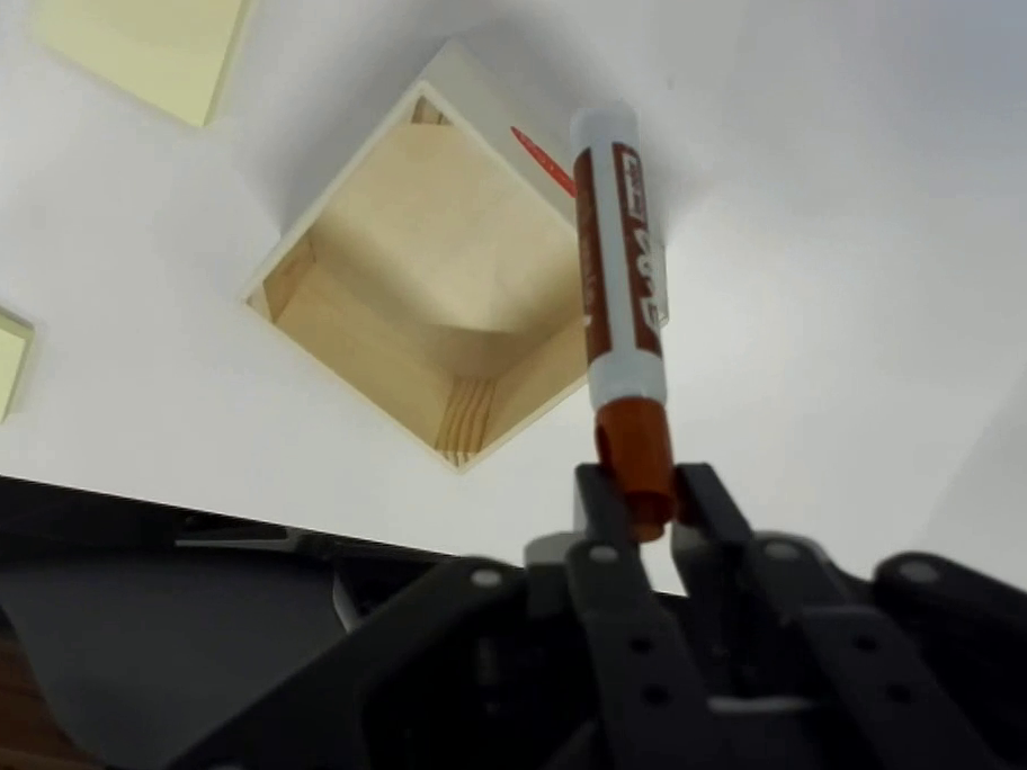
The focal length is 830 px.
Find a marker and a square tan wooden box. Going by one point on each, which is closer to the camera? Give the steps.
Marker: pixel (624, 367), depth ≈ 17.4 cm
Square tan wooden box: pixel (419, 279), depth ≈ 40.5 cm
Compare the depths: 17.4 < 40.5
Closer: marker
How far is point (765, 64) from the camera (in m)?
0.326
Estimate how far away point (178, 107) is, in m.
0.359
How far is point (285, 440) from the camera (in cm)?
49.4
